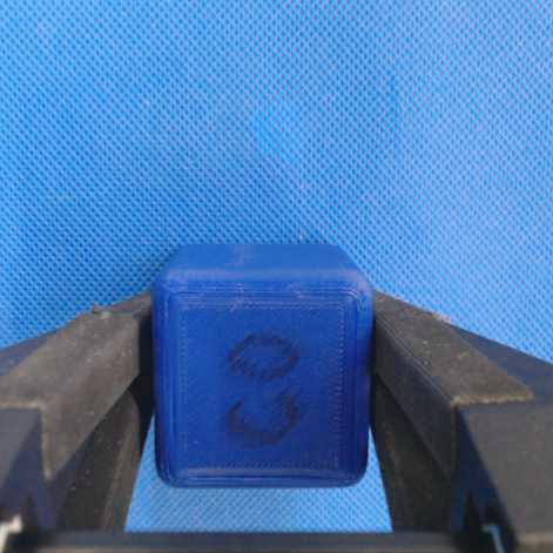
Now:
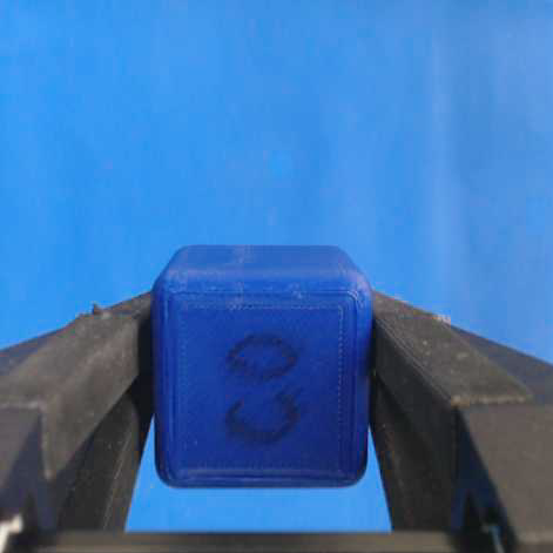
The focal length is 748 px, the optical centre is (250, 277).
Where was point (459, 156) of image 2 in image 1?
out of view
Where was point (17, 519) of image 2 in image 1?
on the gripper
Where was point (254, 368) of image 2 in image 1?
moved
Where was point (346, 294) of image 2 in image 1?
moved
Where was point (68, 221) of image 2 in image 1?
out of view
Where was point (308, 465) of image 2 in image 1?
moved
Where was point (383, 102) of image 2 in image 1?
out of view
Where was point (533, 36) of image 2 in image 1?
out of view
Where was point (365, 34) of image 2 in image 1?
out of view
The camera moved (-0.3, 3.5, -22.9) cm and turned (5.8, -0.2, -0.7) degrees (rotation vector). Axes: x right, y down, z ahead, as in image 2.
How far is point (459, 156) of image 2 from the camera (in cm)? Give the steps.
Same point in image 1: out of view, so can't triangulate
Depth ≈ 38.4 cm
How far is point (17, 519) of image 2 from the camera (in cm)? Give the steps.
Same point in image 1: it moves with the camera, so can't triangulate
Depth ≈ 8.6 cm
